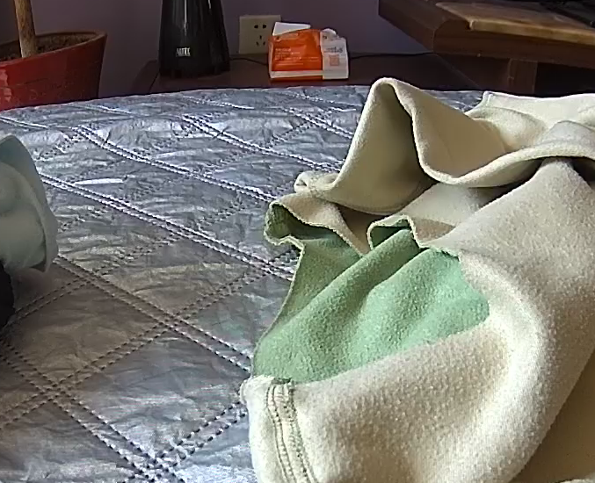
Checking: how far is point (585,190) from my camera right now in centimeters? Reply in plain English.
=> Point (585,190) appears at a camera distance of 20.1 centimetres.
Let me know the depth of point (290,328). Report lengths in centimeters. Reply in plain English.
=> The camera sees point (290,328) at a depth of 19.7 centimetres.
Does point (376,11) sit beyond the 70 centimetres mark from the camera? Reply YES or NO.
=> YES.
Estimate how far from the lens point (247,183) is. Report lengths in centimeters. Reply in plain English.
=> Relative to the camera, point (247,183) sits at a depth of 34.0 centimetres.
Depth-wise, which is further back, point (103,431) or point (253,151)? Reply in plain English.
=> Seen from the camera, of point (103,431) and point (253,151) the further one is point (253,151).
